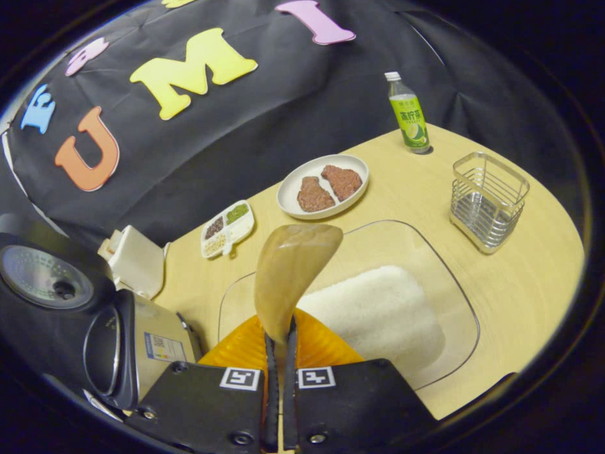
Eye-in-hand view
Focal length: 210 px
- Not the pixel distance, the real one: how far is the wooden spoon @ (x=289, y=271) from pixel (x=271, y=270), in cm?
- Roughly 0.7 cm in a straight line.
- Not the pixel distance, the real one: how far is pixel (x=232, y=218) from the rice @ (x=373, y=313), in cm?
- Roughly 41.7 cm in a straight line.
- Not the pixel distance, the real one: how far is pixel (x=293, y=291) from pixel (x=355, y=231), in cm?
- Roughly 26.0 cm in a straight line.
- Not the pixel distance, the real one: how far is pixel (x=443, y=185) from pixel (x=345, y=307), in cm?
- Roughly 29.2 cm in a straight line.
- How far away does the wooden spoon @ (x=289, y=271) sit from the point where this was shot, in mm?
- The camera is 85 mm from the wooden spoon @ (x=289, y=271).
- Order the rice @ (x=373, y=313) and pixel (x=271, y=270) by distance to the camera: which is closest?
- I'd say pixel (x=271, y=270).
